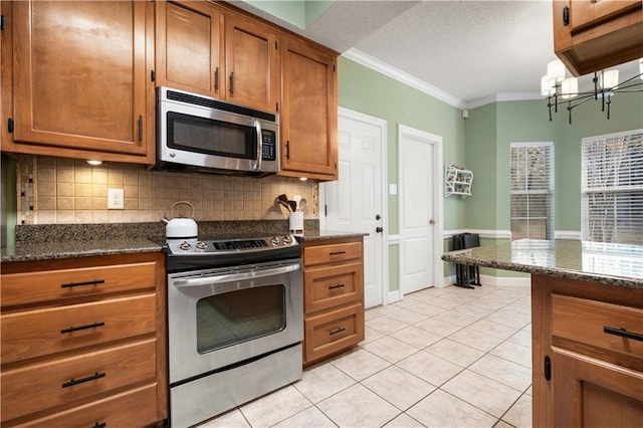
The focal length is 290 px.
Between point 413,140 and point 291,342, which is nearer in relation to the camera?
point 291,342

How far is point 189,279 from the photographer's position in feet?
4.77

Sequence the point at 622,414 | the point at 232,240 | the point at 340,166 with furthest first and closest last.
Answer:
the point at 340,166
the point at 232,240
the point at 622,414

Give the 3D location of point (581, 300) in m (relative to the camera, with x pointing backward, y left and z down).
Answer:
(-0.88, -0.78, 0.26)

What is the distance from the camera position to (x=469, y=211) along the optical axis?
4680mm

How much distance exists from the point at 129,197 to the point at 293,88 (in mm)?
1383

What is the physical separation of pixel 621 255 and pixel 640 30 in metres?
0.79

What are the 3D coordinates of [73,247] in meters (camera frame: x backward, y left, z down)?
(-1.35, 1.15, 0.16)

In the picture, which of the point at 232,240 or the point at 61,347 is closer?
the point at 61,347

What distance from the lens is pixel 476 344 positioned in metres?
2.41

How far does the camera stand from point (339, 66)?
3002 mm

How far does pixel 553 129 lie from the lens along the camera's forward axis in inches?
166

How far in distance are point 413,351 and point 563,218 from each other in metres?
3.46

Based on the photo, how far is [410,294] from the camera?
384 cm

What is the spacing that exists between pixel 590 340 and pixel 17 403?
6.63 feet

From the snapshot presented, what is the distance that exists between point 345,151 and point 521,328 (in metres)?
2.40

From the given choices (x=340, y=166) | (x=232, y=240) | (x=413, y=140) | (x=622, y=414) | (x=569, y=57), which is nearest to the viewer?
(x=622, y=414)

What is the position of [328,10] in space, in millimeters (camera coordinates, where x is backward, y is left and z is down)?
(-1980, -44, -1386)

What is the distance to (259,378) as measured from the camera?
1.72m

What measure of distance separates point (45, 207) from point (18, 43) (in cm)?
81

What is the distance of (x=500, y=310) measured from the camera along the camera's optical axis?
3.23 metres

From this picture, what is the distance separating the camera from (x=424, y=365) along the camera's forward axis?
6.84 ft

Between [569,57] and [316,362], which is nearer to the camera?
[569,57]
